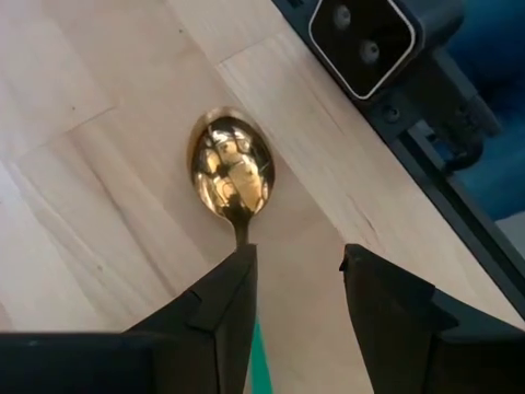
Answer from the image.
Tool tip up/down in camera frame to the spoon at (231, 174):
Up.
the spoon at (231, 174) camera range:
5.1 in.
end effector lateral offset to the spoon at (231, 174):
Left 1.0 in.
